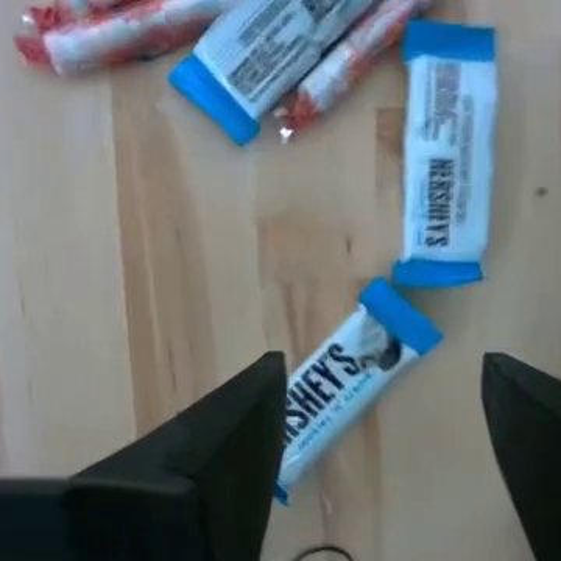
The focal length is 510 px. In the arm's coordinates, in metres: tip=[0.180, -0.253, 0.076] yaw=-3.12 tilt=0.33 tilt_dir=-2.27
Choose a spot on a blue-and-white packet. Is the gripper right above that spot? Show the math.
Blue-and-white packet: pixel (352, 374)
Spot straight below the gripper: (322, 314)
Offset right in the picture ≈ 0.011 m
Offset up in the picture ≈ -0.022 m
Picture right, in the arm's axes = (cos(yaw), sin(yaw)) = (cos(-3.12), sin(-3.12)) = (-1.000, -0.022)
Picture up, in the arm's axes = (-sin(yaw), cos(yaw)) = (0.022, -1.000)
Move = offset right × picture right + offset up × picture up = 0.011 × (-1.000, -0.022) + (-0.022) × (0.022, -1.000) = (-0.011, 0.022) m
Target = tip + move = (0.180, -0.253) + (-0.011, 0.022) = (0.169, -0.231) m
Distance to move = √((-0.011)² + 0.022²) = 0.025 m
Lined up (within 0.02 m)? 0.025 ≥ 0.02, so no
